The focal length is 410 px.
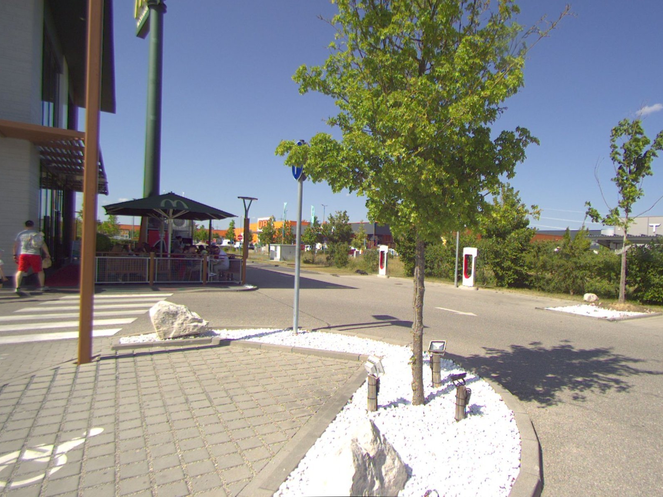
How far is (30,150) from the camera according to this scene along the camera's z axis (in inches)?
485

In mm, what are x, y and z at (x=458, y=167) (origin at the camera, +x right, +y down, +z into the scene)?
(1274, -775, 4007)

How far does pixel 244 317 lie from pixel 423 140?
591 centimetres

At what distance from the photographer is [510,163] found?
12.8ft

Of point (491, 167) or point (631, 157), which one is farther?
point (631, 157)

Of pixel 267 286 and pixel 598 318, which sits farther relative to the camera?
pixel 267 286

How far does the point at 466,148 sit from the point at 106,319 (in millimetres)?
6828

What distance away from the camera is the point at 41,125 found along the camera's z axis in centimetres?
1054

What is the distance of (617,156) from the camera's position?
13.0m

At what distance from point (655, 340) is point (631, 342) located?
0.88 meters

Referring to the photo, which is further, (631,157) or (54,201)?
(54,201)

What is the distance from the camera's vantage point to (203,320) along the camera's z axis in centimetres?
762

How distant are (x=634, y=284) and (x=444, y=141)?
15.1 metres

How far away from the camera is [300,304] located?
9814 mm

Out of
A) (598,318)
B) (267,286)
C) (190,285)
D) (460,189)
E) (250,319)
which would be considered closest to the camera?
(460,189)

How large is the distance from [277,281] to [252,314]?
26.8 feet

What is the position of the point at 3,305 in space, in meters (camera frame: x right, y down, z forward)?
(-6.78, 1.14, 8.90)

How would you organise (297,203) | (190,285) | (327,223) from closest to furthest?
(297,203), (190,285), (327,223)

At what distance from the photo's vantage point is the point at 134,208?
15.7 m

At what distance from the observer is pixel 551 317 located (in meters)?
9.74

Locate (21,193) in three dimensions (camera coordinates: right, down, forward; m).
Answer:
(-8.45, -1.45, 11.71)

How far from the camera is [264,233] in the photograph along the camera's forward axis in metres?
54.2

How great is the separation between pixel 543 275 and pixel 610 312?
22.0 feet
